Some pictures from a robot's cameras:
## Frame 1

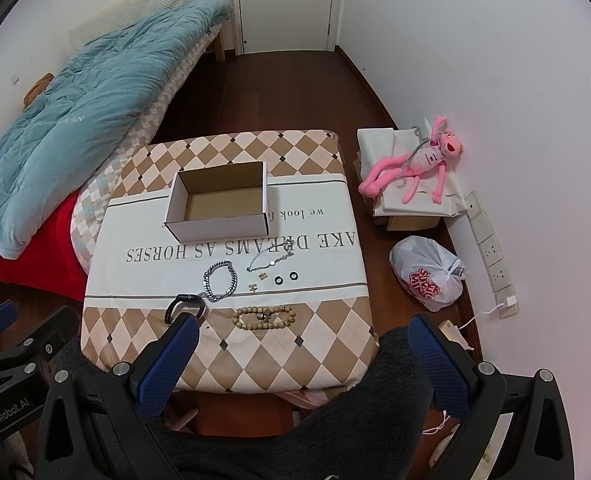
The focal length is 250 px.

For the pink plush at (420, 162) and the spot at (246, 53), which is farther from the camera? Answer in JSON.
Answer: {"value": "spot at (246, 53)"}
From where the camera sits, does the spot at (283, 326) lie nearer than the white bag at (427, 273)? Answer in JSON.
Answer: {"value": true}
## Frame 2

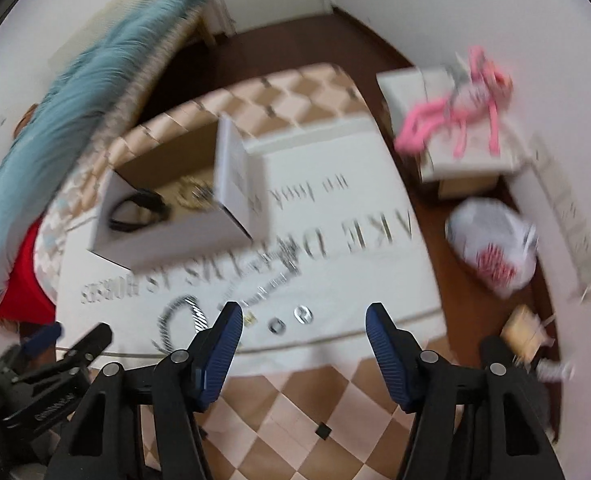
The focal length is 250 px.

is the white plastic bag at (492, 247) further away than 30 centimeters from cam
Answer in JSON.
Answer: {"value": true}
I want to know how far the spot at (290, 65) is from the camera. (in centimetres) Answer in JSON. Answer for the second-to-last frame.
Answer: {"value_cm": 167}
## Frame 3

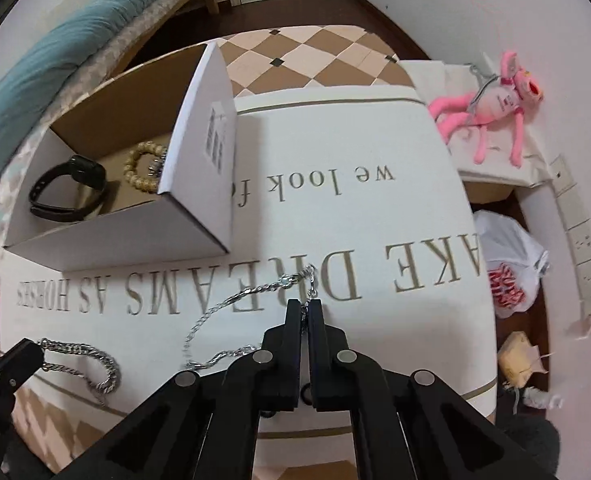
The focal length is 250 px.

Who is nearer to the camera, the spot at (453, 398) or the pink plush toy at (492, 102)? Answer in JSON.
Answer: {"value": "spot at (453, 398)"}
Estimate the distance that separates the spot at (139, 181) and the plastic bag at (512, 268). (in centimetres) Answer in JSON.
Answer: {"value_cm": 62}
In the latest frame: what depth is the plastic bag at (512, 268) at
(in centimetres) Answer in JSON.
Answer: {"value_cm": 37}
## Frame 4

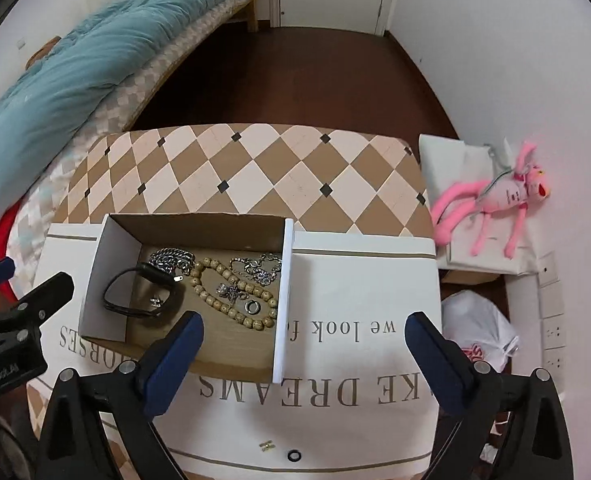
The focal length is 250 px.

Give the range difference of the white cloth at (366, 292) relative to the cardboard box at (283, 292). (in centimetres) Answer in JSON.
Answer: {"value_cm": 7}
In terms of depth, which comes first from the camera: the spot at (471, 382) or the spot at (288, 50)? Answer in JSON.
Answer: {"value": "spot at (471, 382)"}
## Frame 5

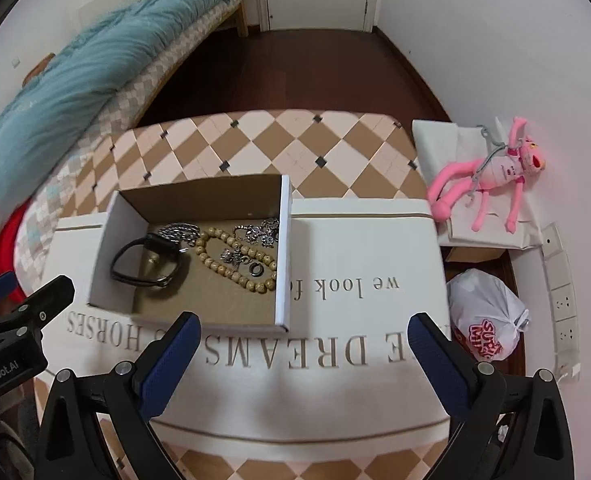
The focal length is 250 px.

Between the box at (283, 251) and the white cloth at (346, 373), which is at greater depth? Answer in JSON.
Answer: {"value": "white cloth"}
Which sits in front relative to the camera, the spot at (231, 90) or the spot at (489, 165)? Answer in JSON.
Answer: {"value": "spot at (489, 165)"}
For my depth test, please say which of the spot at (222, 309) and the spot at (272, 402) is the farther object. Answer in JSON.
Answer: {"value": "spot at (222, 309)"}
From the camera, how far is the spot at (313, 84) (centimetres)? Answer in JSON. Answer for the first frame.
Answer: {"value_cm": 151}
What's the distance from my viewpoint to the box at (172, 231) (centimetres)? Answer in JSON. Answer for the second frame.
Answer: {"value_cm": 20}
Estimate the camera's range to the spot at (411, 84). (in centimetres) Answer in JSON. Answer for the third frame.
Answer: {"value_cm": 18}
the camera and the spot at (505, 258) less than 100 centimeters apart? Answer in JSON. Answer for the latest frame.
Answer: {"value": true}
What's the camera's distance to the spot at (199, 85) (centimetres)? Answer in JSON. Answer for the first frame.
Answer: {"value_cm": 153}
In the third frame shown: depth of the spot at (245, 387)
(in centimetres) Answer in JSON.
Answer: {"value_cm": 6}
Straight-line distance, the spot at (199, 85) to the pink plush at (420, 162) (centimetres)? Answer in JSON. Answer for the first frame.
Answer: {"value_cm": 165}
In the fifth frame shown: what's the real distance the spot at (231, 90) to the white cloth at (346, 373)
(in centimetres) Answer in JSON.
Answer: {"value_cm": 132}
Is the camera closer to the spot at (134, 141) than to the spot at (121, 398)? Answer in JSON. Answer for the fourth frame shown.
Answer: {"value": false}
